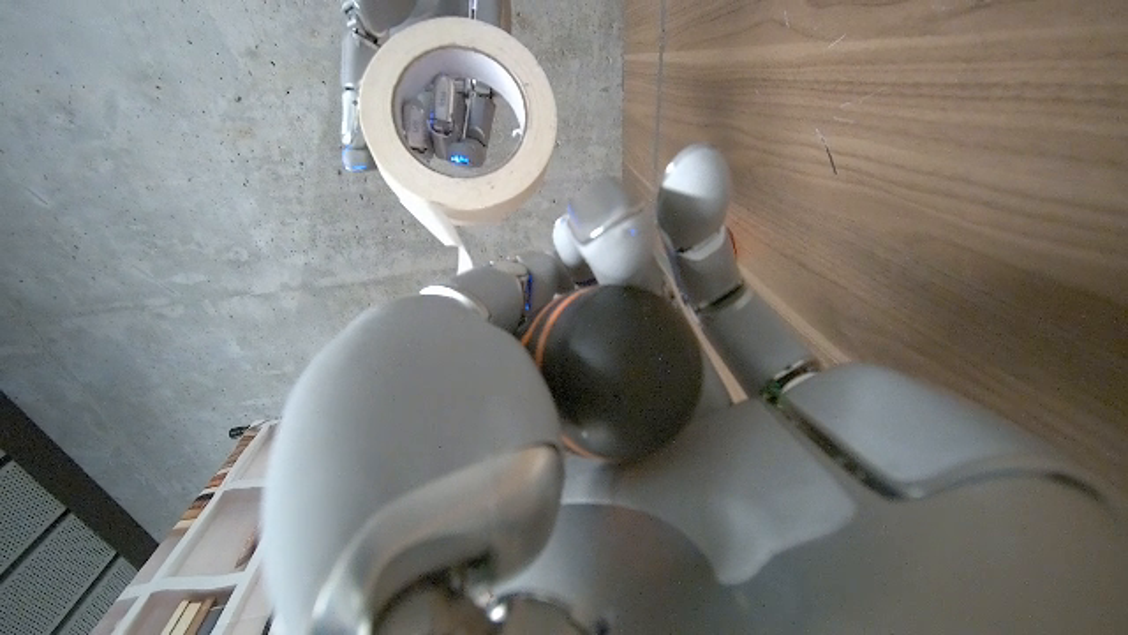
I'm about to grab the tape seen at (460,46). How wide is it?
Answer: ~11.7 cm
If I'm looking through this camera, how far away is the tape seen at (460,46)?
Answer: ~24.0 cm
